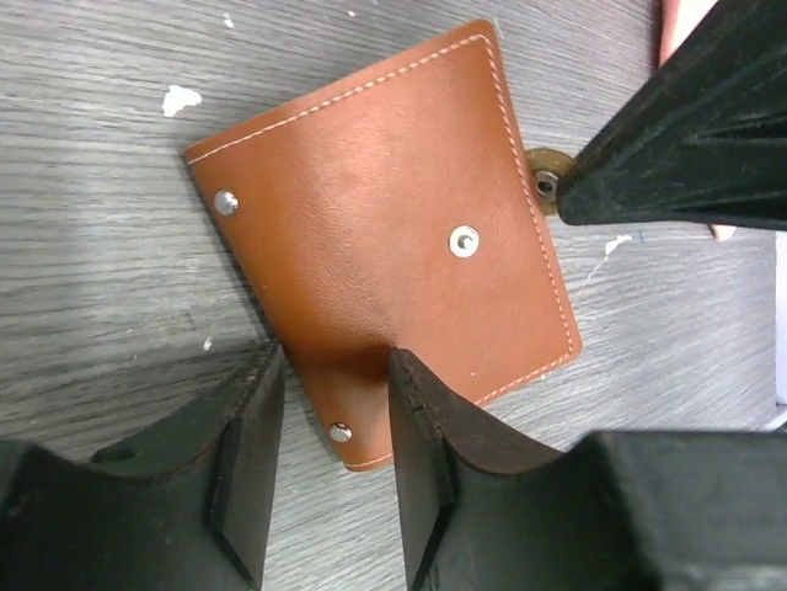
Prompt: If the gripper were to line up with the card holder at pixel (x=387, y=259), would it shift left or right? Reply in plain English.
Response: The answer is right.

